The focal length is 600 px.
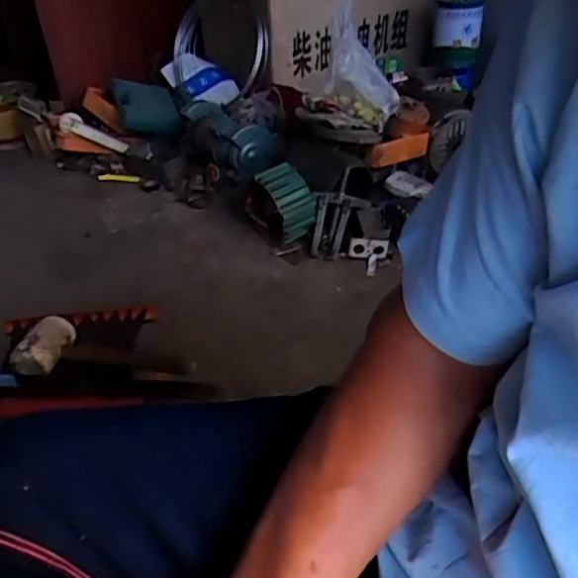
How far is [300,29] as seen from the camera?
4.958 ft

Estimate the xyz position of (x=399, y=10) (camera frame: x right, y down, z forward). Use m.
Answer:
(0.310, -0.782, 1.676)

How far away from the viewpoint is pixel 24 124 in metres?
1.937

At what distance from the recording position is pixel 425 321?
361 millimetres

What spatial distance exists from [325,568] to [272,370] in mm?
801

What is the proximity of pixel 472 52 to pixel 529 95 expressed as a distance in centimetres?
166.0

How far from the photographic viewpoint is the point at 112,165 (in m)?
1.818

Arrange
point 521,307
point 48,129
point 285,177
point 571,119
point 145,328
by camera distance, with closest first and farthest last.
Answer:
point 571,119 < point 521,307 < point 145,328 < point 285,177 < point 48,129

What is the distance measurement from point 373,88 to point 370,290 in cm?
46.2

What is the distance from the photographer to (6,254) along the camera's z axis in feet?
4.600

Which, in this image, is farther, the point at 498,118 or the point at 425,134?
the point at 425,134

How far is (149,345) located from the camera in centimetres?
106.1

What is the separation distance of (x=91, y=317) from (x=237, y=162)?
0.667 m

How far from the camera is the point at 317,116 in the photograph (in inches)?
54.19

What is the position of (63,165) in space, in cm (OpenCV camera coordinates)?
(-71.4, -39.1, 189.3)

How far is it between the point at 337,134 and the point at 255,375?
62.3 centimetres

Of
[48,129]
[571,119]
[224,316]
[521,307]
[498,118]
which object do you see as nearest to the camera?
[571,119]

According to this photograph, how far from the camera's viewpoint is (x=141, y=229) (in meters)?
1.534

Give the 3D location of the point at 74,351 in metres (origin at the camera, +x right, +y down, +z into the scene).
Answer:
(-0.350, 0.103, 0.975)

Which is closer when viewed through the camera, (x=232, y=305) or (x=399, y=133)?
(x=232, y=305)

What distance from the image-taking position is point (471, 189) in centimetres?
30.4

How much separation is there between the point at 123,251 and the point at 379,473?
1.224 m

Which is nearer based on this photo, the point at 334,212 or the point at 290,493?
the point at 290,493
